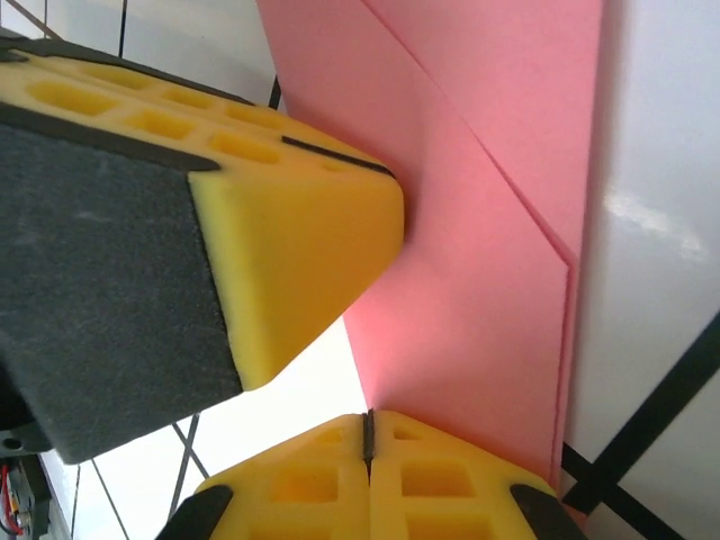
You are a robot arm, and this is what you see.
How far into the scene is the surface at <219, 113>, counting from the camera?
0.083m.
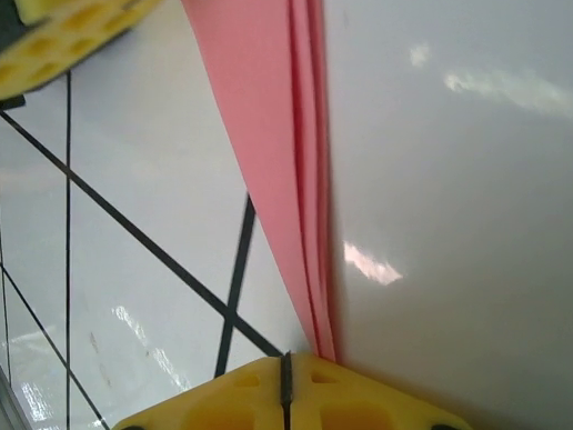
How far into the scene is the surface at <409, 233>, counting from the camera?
0.072m.
